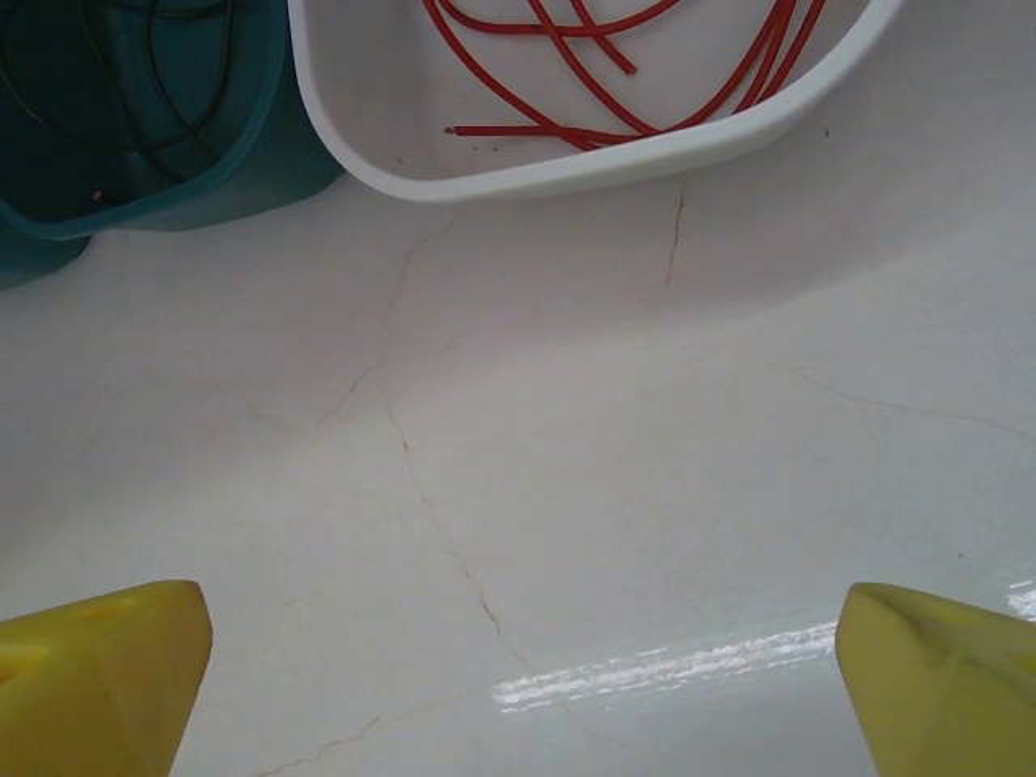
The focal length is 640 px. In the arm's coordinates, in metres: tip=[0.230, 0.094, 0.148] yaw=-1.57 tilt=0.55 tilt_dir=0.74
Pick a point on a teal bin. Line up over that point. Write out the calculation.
Teal bin: at (73, 182)
Going straight down, the gripper lands at: (672, 461)
Offset right in the picture ≈ -0.251 m
Offset up in the picture ≈ 0.110 m
Picture right, in the arm's axes = (cos(yaw), sin(yaw)) = (cos(-1.57), sin(-1.57)) = (0.001, -1.000)
Picture up, in the arm's axes = (-sin(yaw), cos(yaw)) = (1.000, 0.001)
Move = offset right · picture right + offset up · picture up = -0.251 · (0.001, -1.000) + 0.110 · (1.000, 0.001) = (0.110, 0.251) m
Goal = tip + move = (0.230, 0.094) + (0.110, 0.251) = (0.340, 0.345) m
Length of the move = √(0.110² + 0.251²) = 0.274 m
Lined up already (within 0.02 m)? 0.274 ≥ 0.02, so no
